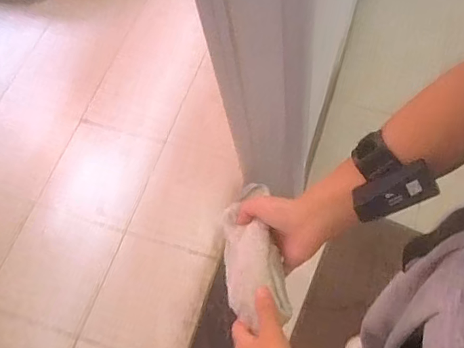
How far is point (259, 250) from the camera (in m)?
0.501
